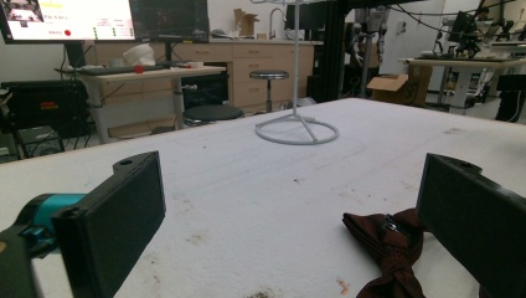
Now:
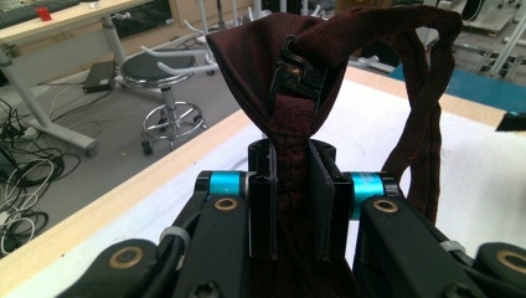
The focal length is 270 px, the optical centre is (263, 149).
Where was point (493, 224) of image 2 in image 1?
[505, 159]
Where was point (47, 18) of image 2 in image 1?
[139, 71]
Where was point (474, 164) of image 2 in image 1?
[489, 136]
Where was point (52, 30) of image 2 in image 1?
[141, 79]
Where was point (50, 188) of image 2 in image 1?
hidden
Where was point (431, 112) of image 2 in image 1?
moved
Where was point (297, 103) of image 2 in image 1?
moved
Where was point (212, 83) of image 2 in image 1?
hidden
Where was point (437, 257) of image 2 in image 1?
on the gripper
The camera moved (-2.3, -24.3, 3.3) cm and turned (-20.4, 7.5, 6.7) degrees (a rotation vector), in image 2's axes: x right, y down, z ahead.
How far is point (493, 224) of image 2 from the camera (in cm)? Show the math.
Match in image 1: (505, 159)
Lens distortion: small
Without the rotation = (505, 159) rotated by (20.4, -7.5, -6.7) degrees = (455, 38)
Shift in y = 38 − 224 = -186 px
Pixels from centre = 38 − 149 = -111 px
Depth = (focal length × move down − pixels from centre × move ahead) / shift = (270 × (-24.3) − (-111) × 3.3) / (-186) = (-6561 − (-366.3)) / (-186) = -6194.7 / (-186) = 33.3 cm
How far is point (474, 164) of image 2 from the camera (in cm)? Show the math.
Match in image 1: (489, 136)
Lens distortion: small
Without the rotation = (489, 136) rotated by (20.4, -7.5, -6.7) degrees = (444, 15)
Shift in y = 15 − 164 = -149 px
Pixels from centre = 15 − 149 = -134 px
Depth = (focal length × move down − pixels from centre × move ahead) / shift = (270 × (-24.3) − (-134) × 3.3) / (-149) = (-6561 − (-442.2)) / (-149) = -6118.8 / (-149) = 41.1 cm
